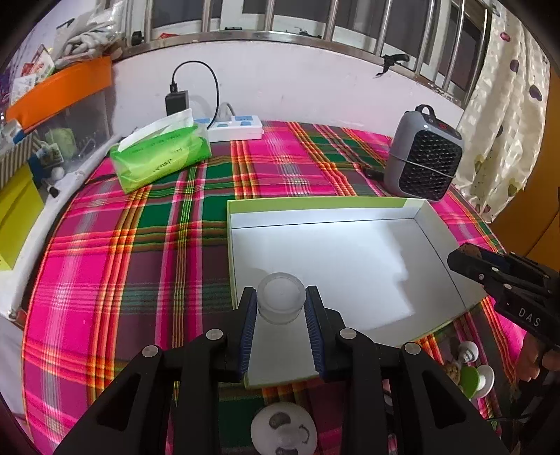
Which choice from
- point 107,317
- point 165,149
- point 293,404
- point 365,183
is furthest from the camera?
point 365,183

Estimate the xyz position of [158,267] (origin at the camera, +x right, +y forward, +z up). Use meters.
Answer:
(-0.108, 0.169, -0.026)

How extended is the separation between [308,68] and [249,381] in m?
0.552

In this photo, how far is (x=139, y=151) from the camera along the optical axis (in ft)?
0.739

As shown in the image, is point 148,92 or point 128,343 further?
point 148,92

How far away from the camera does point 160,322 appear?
138mm

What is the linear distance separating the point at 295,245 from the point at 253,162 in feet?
0.521

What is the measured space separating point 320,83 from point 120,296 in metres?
0.543

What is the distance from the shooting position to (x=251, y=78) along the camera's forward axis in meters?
0.383

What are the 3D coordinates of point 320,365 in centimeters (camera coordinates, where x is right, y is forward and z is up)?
(1.5, 7.0, -4.8)

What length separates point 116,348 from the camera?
0.375ft

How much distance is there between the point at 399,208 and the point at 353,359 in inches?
8.65

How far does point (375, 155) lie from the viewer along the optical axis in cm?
38.4

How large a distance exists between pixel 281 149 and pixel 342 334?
320 millimetres

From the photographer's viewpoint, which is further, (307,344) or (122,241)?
(122,241)

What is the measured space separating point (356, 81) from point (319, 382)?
58.2 cm

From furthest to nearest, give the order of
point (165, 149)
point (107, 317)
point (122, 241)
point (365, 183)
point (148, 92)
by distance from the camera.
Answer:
point (148, 92) → point (365, 183) → point (165, 149) → point (122, 241) → point (107, 317)

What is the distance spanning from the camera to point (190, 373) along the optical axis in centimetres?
5.6

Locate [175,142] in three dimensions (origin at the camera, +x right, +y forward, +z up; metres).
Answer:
(-0.142, 0.248, 0.130)

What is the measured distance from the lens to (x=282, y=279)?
4.72 inches

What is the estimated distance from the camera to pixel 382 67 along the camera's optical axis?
14.49 inches

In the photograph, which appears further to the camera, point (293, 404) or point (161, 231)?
point (161, 231)

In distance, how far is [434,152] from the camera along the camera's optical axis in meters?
0.219
